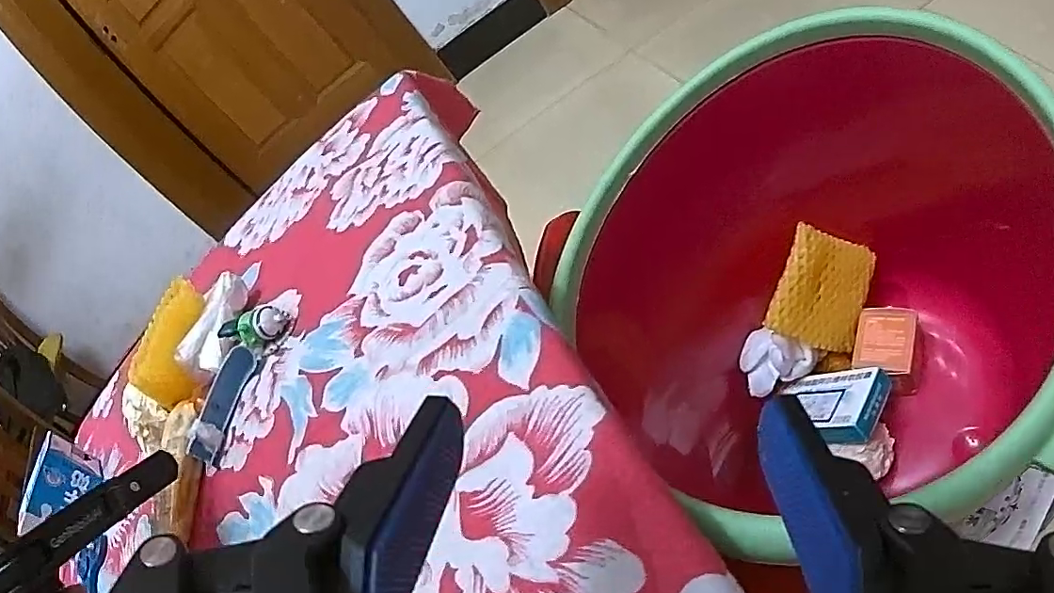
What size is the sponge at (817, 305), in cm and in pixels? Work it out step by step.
True size ≈ 7.4 cm
Edges: (804, 342), (841, 240)
Size in pixels = √((841 - 804)² + (342 - 240)²) = 109 px
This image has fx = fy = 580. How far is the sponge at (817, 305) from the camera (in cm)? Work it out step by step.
Depth = focal length × true size / size in pixels = 580 × 7.4 / 109 = 39.4 cm
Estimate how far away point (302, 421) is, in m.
0.241
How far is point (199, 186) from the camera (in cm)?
159.7
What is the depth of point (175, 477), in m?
0.233
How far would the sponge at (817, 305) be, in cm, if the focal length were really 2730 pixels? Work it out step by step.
Depth = focal length × true size / size in pixels = 2730 × 7.4 / 109 = 185.3 cm
